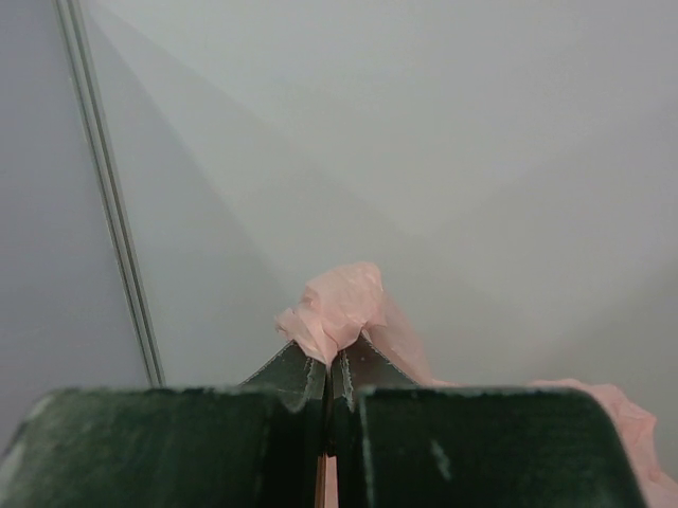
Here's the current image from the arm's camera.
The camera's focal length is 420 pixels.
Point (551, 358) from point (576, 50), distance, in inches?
about 15 in
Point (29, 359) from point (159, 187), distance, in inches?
about 16 in
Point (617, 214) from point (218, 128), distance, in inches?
about 24 in
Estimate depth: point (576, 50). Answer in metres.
about 0.45 m
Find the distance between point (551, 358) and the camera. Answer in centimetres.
about 56 cm
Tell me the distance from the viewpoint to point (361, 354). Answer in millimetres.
about 97 mm
